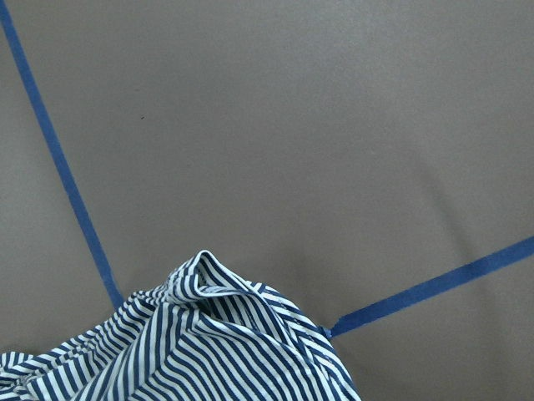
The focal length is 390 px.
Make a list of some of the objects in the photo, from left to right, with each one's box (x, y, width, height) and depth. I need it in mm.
1. striped cloth: [0, 251, 360, 150], 220 mm
2. blue tape: [0, 0, 123, 309], 297 mm
3. blue tape: [326, 236, 208, 102], 224 mm

